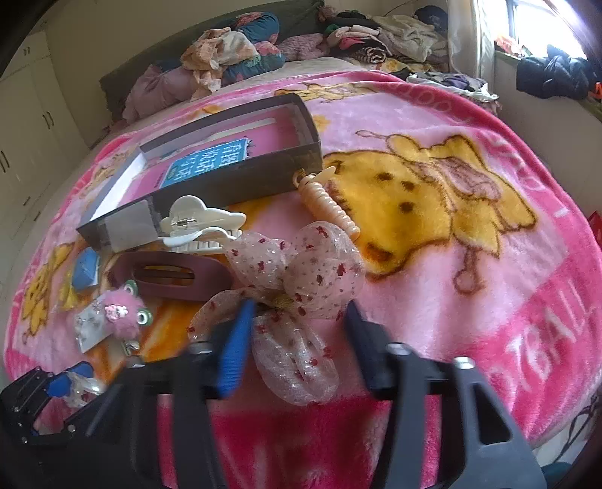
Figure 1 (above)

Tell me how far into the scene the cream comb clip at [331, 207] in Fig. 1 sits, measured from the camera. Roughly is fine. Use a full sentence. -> The depth of the cream comb clip at [331, 207] in Fig. 1 is 0.15m.
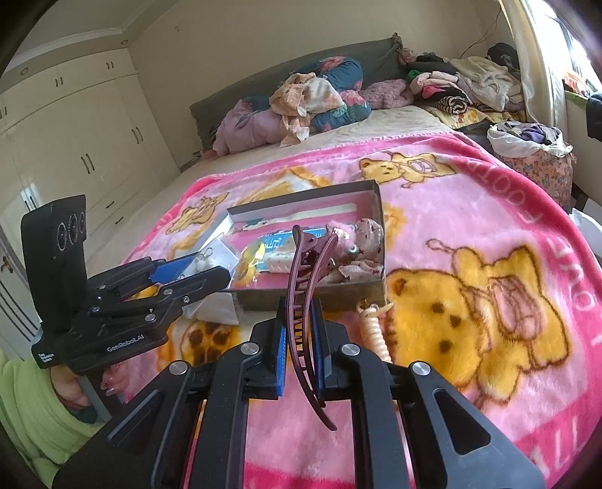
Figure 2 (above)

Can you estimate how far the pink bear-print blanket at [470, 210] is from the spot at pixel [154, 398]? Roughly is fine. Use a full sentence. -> The distance separating the spot at pixel [154, 398] and the pink bear-print blanket at [470, 210] is roughly 0.38m.
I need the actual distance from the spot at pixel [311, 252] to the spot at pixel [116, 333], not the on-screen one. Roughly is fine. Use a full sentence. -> The Euclidean distance from the spot at pixel [311, 252] to the spot at pixel [116, 333] measures 0.12m.
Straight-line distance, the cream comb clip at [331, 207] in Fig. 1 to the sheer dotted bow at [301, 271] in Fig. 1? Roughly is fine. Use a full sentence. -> The cream comb clip at [331, 207] in Fig. 1 and the sheer dotted bow at [301, 271] in Fig. 1 sit about 0.06m from each other.
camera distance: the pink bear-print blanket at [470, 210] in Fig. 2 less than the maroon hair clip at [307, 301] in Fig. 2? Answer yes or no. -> no
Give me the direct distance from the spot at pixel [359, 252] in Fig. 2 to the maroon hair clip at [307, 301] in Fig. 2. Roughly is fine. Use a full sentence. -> The spot at pixel [359, 252] in Fig. 2 and the maroon hair clip at [307, 301] in Fig. 2 sit about 0.15m from each other.
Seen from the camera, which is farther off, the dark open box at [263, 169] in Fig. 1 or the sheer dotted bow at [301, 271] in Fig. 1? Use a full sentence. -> Of the dark open box at [263, 169] in Fig. 1 and the sheer dotted bow at [301, 271] in Fig. 1, the camera is farther from the dark open box.
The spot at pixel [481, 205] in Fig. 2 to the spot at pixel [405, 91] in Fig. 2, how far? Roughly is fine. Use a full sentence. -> From the spot at pixel [481, 205] in Fig. 2 to the spot at pixel [405, 91] in Fig. 2 it is 1.48m.
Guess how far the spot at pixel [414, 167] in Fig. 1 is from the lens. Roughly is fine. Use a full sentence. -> Relative to the camera, the spot at pixel [414, 167] in Fig. 1 sits at a depth of 0.19m.
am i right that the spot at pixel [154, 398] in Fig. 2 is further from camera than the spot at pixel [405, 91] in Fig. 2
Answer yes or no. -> no
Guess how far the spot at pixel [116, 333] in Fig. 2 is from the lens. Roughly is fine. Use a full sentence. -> The distance between the camera and the spot at pixel [116, 333] in Fig. 2 comes out to 0.09m.
